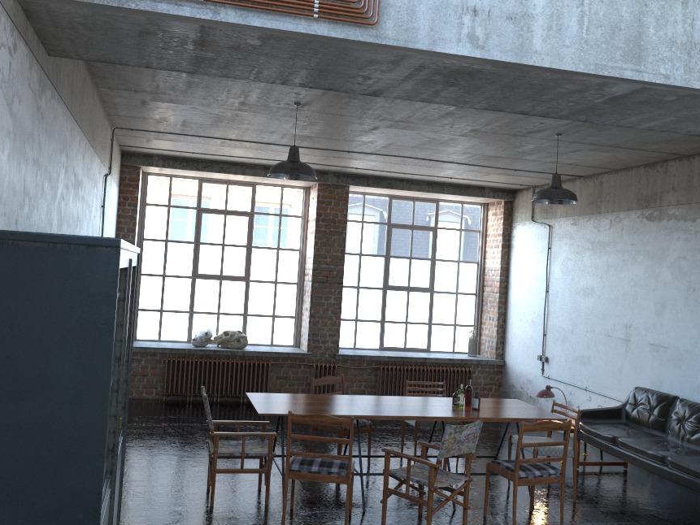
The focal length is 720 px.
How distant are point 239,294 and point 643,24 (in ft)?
31.0

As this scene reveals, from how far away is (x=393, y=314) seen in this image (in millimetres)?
13356

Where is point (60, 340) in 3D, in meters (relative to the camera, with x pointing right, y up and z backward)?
(-1.16, -0.31, -2.87)

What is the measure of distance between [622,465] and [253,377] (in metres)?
5.75

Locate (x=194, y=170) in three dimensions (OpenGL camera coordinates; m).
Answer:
(-2.51, 1.49, -11.60)

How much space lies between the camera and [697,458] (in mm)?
7250

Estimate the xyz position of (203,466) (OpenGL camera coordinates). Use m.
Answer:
(-1.60, -2.23, -7.88)

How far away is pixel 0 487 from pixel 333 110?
5.44 m

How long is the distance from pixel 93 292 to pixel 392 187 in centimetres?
980

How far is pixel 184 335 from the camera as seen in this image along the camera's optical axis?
489 inches

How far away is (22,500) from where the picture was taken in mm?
2838

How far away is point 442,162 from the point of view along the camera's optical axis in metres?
10.5

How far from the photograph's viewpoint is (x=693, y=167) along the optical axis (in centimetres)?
865

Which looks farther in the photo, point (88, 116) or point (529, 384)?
point (529, 384)

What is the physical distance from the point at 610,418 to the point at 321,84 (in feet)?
20.7

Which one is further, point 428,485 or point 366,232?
point 366,232

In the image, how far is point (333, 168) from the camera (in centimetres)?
1173

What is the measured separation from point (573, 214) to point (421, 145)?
10.7 feet

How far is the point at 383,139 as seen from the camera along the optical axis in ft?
29.3

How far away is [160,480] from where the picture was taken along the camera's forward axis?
728 cm

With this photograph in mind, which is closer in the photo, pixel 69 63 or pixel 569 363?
pixel 69 63

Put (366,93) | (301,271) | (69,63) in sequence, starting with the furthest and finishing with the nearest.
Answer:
(301,271)
(69,63)
(366,93)

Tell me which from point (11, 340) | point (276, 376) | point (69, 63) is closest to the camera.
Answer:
point (11, 340)
